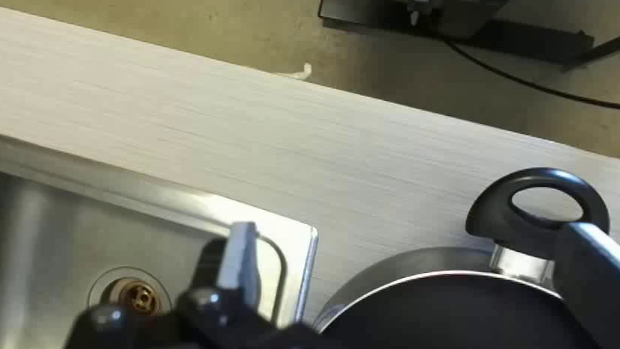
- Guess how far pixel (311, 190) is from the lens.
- 0.472 m.
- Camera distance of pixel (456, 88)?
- 1.326 m.
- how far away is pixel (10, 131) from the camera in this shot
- 0.507 m.
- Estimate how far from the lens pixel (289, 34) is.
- 1.365 m.
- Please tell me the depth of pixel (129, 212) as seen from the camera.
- 0.492 m.
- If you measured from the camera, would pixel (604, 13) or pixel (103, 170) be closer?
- Pixel (103, 170).
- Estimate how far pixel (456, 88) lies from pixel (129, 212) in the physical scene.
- 1.009 m.
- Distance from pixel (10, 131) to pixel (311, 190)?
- 0.287 m.
